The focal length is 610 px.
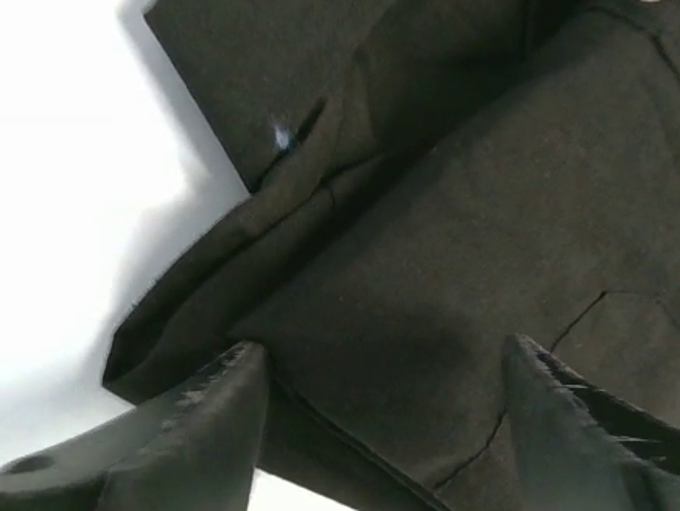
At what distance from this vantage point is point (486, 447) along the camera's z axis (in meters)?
0.16

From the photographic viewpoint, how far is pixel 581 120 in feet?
0.53

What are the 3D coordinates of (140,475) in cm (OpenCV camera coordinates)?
(-2.5, 2.8, 7.7)

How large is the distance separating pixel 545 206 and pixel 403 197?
0.134 ft

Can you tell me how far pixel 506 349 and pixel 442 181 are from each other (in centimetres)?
4.6

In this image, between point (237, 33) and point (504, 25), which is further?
point (504, 25)

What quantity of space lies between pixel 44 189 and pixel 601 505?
11.9 centimetres

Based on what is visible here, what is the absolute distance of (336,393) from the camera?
147mm

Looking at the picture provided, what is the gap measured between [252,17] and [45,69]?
43 mm

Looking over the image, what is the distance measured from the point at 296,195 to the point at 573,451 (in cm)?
8.2

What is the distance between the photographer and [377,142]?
0.505 feet

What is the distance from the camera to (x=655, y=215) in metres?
0.17

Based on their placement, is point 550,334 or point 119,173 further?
point 550,334

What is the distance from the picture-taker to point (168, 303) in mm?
142

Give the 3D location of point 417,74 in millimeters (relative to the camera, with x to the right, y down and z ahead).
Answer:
(21, -48, 161)

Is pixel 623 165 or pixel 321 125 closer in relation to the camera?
pixel 321 125

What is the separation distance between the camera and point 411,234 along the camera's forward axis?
5.74 inches

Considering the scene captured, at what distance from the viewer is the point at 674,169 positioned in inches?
6.80

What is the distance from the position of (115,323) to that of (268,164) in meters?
0.05

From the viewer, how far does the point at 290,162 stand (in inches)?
5.42

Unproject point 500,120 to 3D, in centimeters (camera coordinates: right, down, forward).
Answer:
(4.1, -3.5, 15.3)
